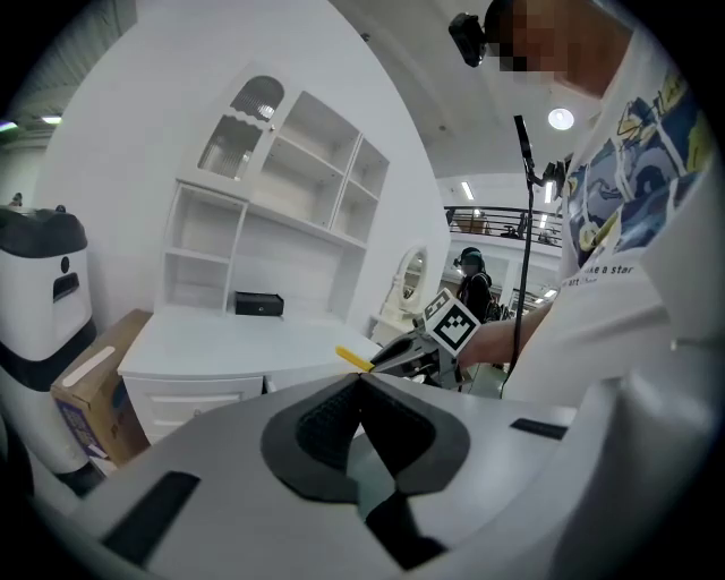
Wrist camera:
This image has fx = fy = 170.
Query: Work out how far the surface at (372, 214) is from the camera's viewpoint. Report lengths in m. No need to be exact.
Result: 1.02 meters
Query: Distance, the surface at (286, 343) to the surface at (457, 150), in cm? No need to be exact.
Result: 543 centimeters
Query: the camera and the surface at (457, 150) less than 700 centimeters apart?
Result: Yes
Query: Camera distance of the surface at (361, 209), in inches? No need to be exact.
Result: 43 inches
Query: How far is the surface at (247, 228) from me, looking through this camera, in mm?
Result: 762 millimeters
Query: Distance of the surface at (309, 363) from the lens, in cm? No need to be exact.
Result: 54 centimeters
